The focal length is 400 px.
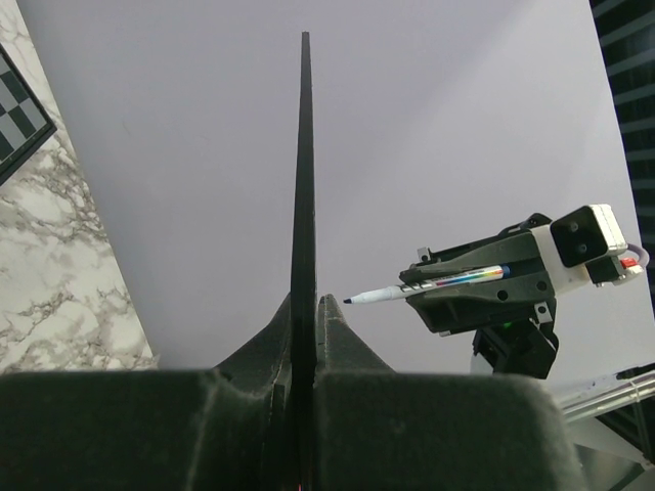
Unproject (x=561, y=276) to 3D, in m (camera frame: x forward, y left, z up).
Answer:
(0.312, -0.182, -0.021)

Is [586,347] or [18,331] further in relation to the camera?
[586,347]

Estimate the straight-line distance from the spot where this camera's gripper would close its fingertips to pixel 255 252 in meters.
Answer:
0.606

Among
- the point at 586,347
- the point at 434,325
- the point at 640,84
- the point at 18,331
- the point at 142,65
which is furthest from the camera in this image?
the point at 640,84

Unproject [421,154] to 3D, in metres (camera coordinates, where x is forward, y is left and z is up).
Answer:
(0.733, -0.166, 0.175)

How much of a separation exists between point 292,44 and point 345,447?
0.780 meters

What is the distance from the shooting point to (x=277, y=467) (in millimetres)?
66

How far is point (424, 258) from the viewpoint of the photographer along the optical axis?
1.188 ft

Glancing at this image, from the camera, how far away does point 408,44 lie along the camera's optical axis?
0.713 meters

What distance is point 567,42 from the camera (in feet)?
2.393

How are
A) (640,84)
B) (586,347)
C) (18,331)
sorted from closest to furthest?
(18,331)
(586,347)
(640,84)

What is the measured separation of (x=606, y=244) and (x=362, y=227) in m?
0.470

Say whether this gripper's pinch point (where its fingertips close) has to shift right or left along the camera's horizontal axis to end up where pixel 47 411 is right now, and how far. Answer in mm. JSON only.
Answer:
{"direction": "left", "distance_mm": 17}

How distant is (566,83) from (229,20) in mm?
624

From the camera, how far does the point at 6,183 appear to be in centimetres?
46.8

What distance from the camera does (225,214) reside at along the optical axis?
0.729 m

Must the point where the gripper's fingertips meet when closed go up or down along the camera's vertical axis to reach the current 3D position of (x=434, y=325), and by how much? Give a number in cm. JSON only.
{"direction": "down", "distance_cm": 4.3}

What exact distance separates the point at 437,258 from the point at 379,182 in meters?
0.408

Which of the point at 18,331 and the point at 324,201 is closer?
the point at 18,331

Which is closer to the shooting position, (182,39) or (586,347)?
(182,39)

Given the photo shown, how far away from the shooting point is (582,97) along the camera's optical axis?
2.433 feet

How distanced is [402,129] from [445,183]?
0.418 feet

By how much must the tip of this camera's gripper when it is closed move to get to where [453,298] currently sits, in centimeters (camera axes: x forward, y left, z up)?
(16.7, -10.4, -1.9)

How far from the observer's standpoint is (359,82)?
0.715m

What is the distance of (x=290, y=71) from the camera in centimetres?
71.2

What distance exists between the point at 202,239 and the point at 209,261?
0.041 meters

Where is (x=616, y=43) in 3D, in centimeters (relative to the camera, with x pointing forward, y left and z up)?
(210.7, -152.2, 110.0)
